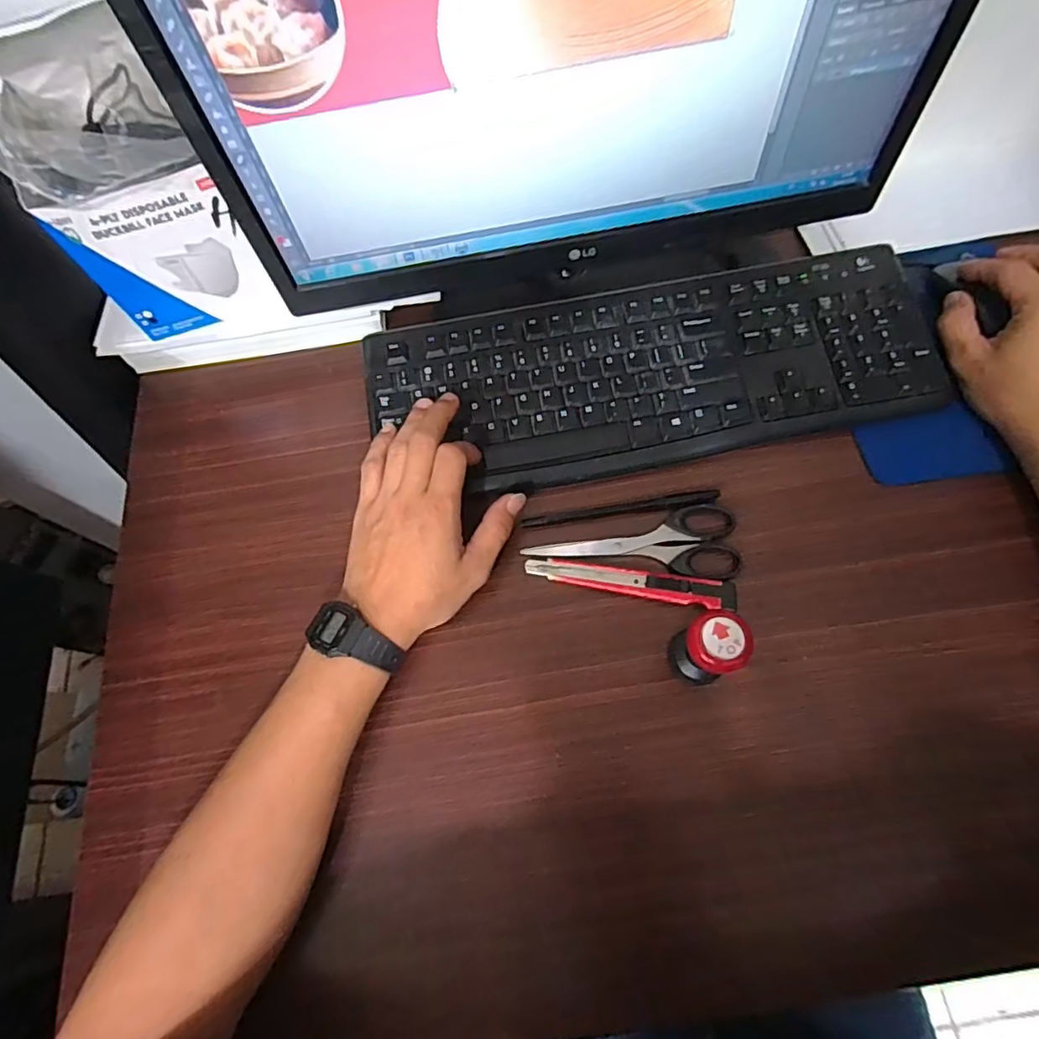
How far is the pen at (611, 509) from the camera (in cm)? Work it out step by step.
Opposite edges: (520, 526), (720, 494)
Actual span across the line of sight: about 15.2 cm
Apparent span = sqrt((720 - 520)^2 + (526 - 494)^2) = 203 px
Focal length: about 570 px
Depth = focal length * actual span / apparent span = 570 * 15.2 / 203 = 42.7 cm
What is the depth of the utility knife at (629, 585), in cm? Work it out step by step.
Opposite edges: (524, 569), (736, 598)
Actual span across the line of sight: about 15.1 cm
Apparent span = sqrt((736 - 524)^2 + (598 - 569)^2) = 214 px
Depth = focal length * actual span / apparent span = 570 * 15.1 / 214 = 40.2 cm
